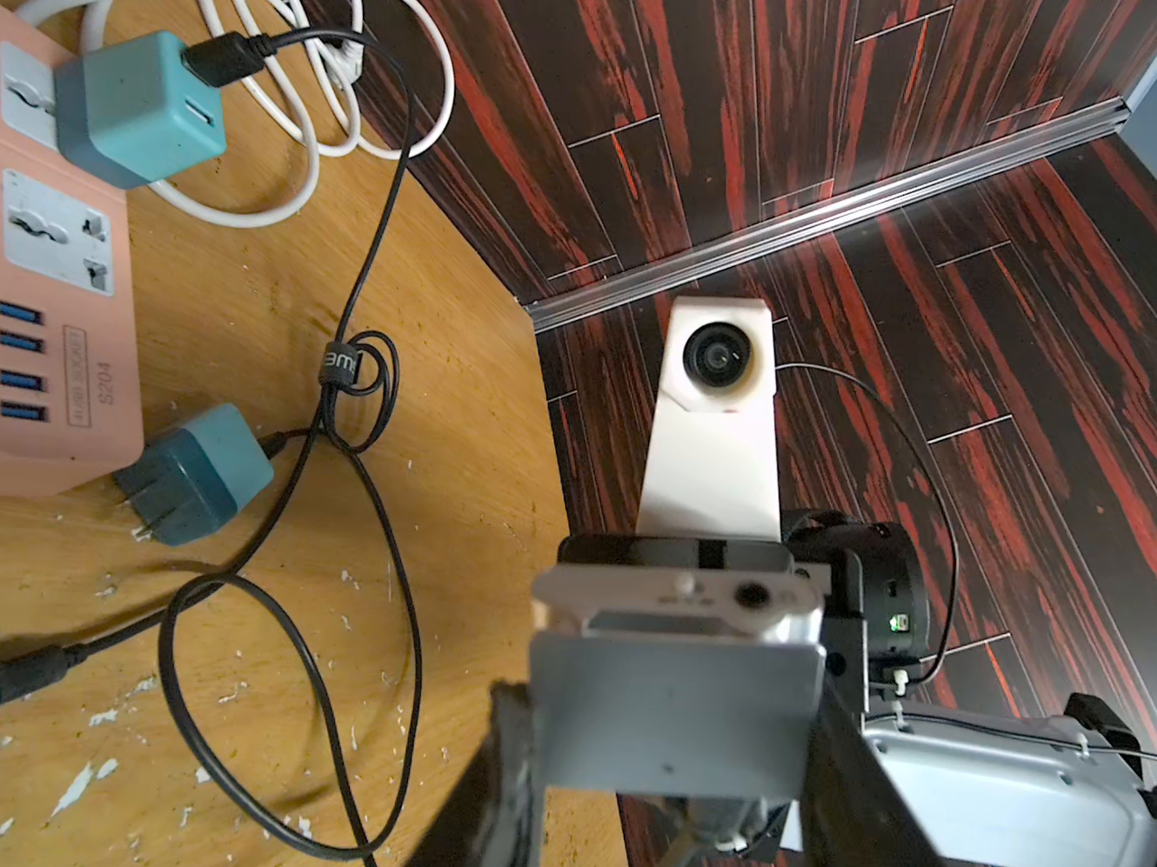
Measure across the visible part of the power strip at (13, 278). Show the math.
Actual span ≈ 16.2 cm
Endpoints: (13, 14), (13, 495)
Span in pixels = 495 - 14 = 481 px
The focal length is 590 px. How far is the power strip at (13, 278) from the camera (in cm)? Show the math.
Distance from the camera = focal length · actual span / span in pixels = 590 · 16.2 / 481 = 19.9 cm
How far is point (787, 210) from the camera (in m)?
0.892
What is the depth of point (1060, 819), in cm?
27.9
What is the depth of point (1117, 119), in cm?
87.6
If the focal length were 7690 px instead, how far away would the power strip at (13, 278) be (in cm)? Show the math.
Distance from the camera = focal length · actual span / span in pixels = 7690 · 16.2 / 481 = 259.0 cm
